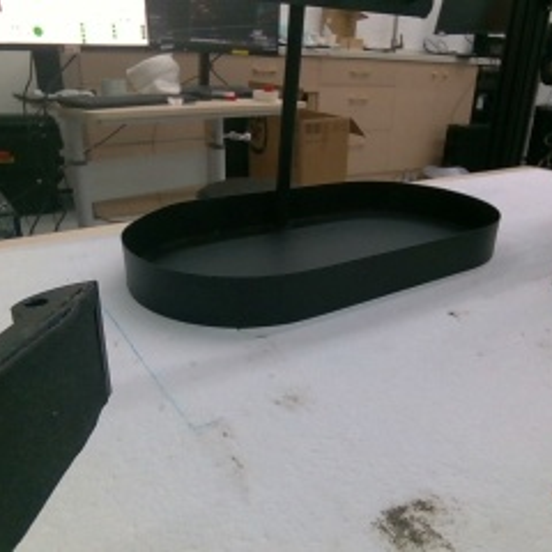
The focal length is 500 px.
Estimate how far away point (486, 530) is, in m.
0.16
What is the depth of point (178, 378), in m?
0.23
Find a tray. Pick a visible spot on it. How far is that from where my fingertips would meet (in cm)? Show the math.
Where the fingertips would meet: pixel (337, 309), depth ≈ 11.4 cm
Tray: pixel (251, 258), depth ≈ 36.7 cm
Forward = object depth − fingertip depth = 36.7 − 11.4 = 25.3 cm
Right of the fingertips ≈ -4.1 cm
Down from the fingertips ≈ -2.0 cm
Distance = √(forward² + right² + down²) = √(25.3² + (-4.1)² + (-2.0)²) = 25.7 cm
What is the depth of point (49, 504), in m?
0.16
